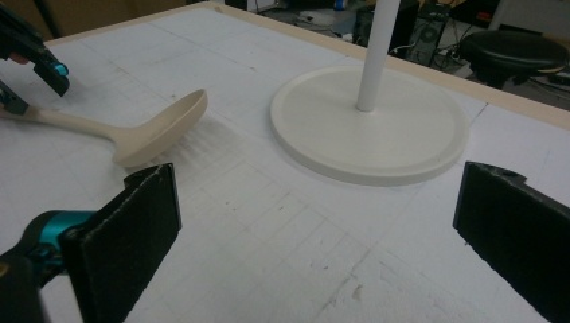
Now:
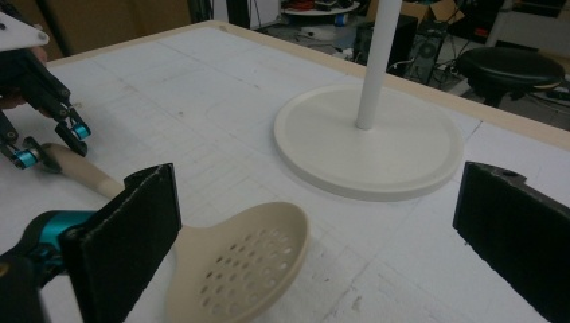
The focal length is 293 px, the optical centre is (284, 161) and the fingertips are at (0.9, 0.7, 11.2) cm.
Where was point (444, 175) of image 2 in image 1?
[448, 159]
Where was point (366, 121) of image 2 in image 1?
[367, 104]
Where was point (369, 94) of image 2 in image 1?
[370, 74]
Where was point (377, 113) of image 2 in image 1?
[378, 96]
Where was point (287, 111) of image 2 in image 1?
[284, 93]
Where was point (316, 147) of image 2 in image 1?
[315, 130]
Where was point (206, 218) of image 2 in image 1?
[199, 205]
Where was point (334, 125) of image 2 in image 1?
[333, 108]
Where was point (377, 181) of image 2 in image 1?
[378, 164]
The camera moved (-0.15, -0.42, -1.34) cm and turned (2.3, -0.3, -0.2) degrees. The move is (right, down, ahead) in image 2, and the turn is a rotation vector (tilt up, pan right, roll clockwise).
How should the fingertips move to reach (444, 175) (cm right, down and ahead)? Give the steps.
Same point in image 1: (448, 159)
Lens distortion: small
Corrected for the turn = (448, 159) rotated by (-2.3, 0.3, 0.2) degrees = (450, 171)
Parallax in x = 450 - 444 = 6 px, too small to triangulate
Estimated depth: about 26.8 cm
Right of the camera = (x - centre x) * depth / focal length = (444 - 284) * 26.8 / 293 = 14.6 cm
Down from the camera = (y - centre y) * depth / focal length = (175 - 161) * 26.8 / 293 = 1.3 cm
Offset = (right, down, depth) - fingertips = (14.6, 1.3, 26.8) - (0.9, 0.7, 11.2) = (13.7, 0.6, 15.6) cm
Would the fingertips close on that exact spot? no
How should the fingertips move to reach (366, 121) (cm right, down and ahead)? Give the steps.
Same point in image 1: (367, 104)
Lens distortion: small
Corrected for the turn = (367, 104) rotated by (-2.3, 0.3, 0.2) degrees = (368, 116)
Parallax in y = 116 - 121 = -5 px, too small to triangulate
Estimated depth: about 32.1 cm
Right of the camera = (x - centre x) * depth / focal length = (366 - 284) * 32.1 / 293 = 9.0 cm
Down from the camera = (y - centre y) * depth / focal length = (121 - 161) * 32.1 / 293 = -4.4 cm
Offset = (right, down, depth) - fingertips = (9.0, -4.4, 32.1) - (0.9, 0.7, 11.2) = (8.1, -5.1, 20.9) cm
Would the fingertips close on that exact spot? no
